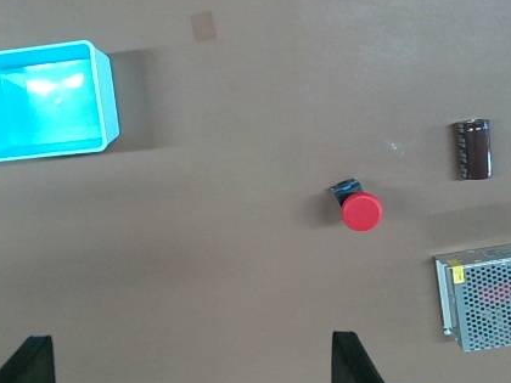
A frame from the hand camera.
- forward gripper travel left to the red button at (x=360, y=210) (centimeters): 29.0
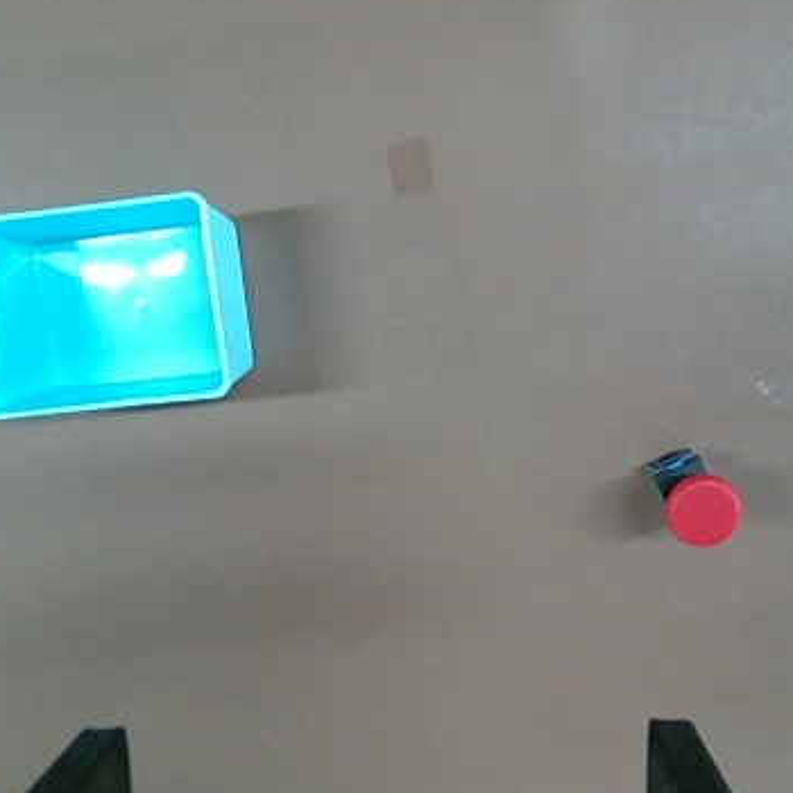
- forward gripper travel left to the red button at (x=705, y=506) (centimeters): 29.2
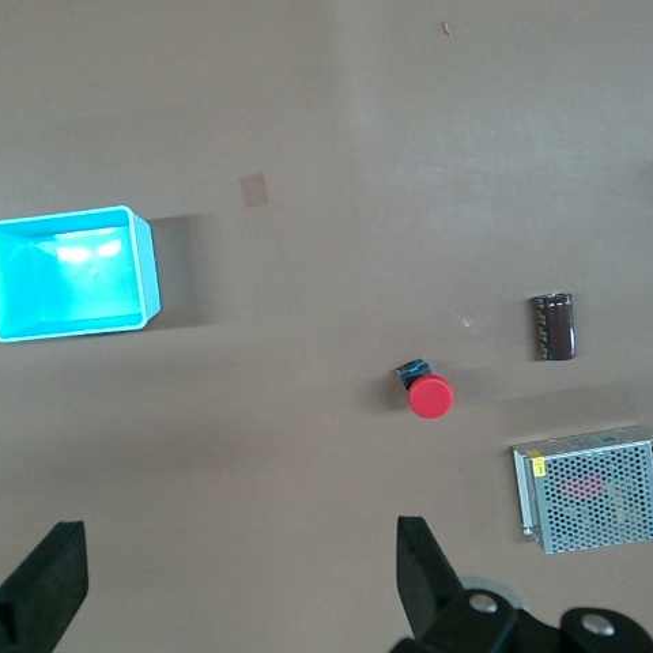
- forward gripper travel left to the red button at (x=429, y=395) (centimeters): 29.2
